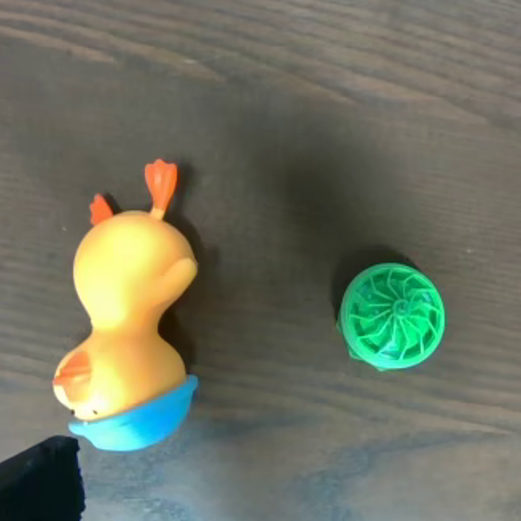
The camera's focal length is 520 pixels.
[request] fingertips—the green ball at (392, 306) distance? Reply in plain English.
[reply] 158 millimetres away.
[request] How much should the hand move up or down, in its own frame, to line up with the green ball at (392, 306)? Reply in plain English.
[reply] For the arm to point straight at the green ball at (392, 306), its up/down shift in the tool frame is 47 millimetres down.
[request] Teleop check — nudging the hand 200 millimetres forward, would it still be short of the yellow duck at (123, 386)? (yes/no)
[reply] No
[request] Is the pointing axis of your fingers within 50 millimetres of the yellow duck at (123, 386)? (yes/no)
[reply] No
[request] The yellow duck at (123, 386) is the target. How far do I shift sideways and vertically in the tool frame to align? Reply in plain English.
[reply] You'd move 77 millimetres to the left and 54 millimetres down.
